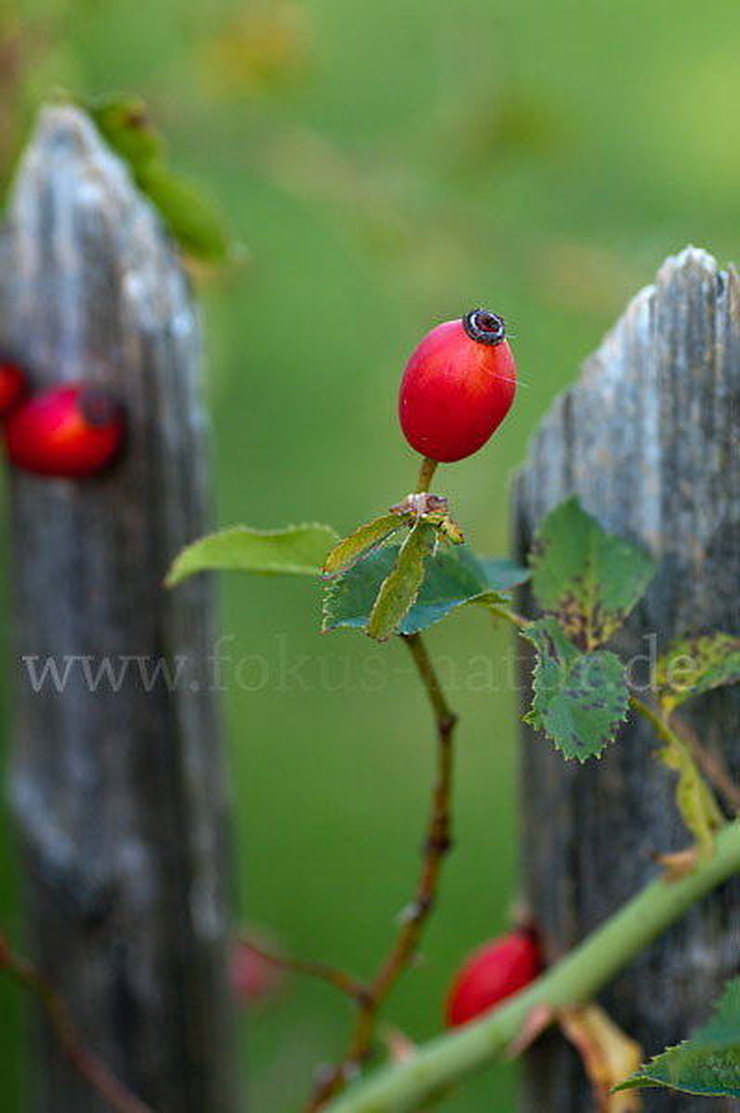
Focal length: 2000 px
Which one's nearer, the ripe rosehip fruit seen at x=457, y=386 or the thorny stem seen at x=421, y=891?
The ripe rosehip fruit.
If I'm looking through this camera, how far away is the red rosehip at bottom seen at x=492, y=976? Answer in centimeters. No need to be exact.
30 cm.
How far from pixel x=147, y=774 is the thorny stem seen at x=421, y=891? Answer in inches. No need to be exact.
3 in.
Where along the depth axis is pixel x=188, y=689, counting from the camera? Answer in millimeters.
331 mm.
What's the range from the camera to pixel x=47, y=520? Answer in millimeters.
335 mm.
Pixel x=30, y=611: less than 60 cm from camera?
Yes.
